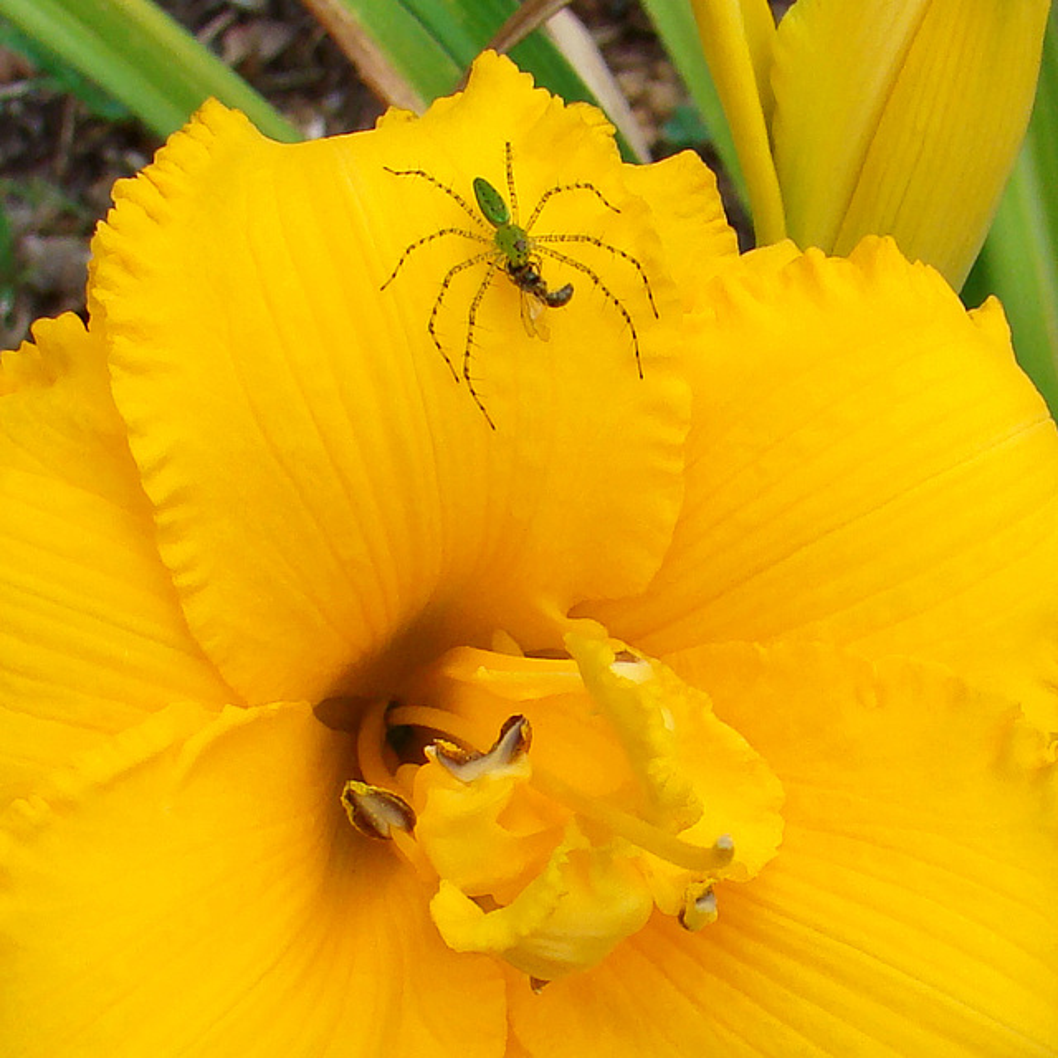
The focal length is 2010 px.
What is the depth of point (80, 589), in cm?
17.9
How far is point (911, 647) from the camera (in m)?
0.20
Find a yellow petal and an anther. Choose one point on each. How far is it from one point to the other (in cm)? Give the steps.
Yellow petal: pixel (366, 392), depth ≈ 18.2 cm
Anther: pixel (488, 761), depth ≈ 18.1 cm
Difference across the image ≈ 3.5 cm
Depth difference = 18.2 - 18.1 = 0.1 cm
Total distance = √(difference across the image² + depth difference²) = √(3.5² + 0.1²) = 3.5 cm
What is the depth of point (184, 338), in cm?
17.7
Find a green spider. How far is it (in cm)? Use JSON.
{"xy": [514, 262], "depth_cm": 18.3}
